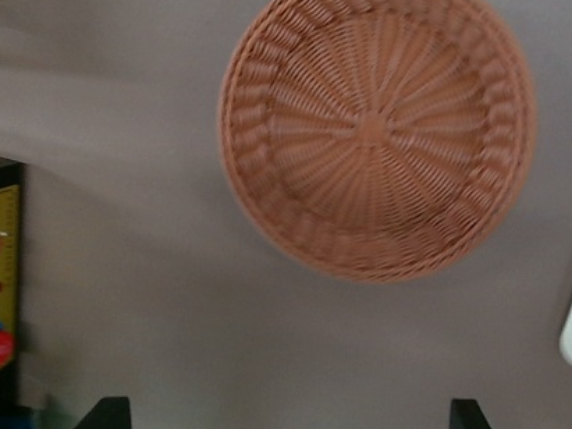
Need to align with the basket near (376, 121): what's my horizontal and vertical correction, in cm? Roughly is fine. Positive means right and up.
[6, 10]

How far ahead of the fingertips, along the gripper's axis, is the basket near (376, 121), in cm? Roughly is fine.
40

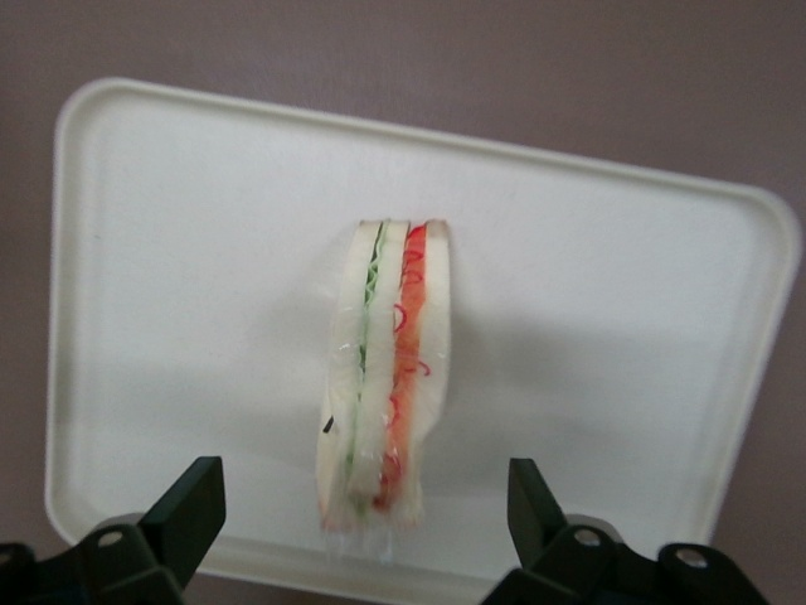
Need to align with the tray near (176, 252): what's my horizontal and vertical correction, in cm? Roughly is fine. Count right and up as positive.
[-11, 7]

How far ahead of the fingertips, along the gripper's axis, is the tray near (176, 252), in cm? Roughly is fine.
12

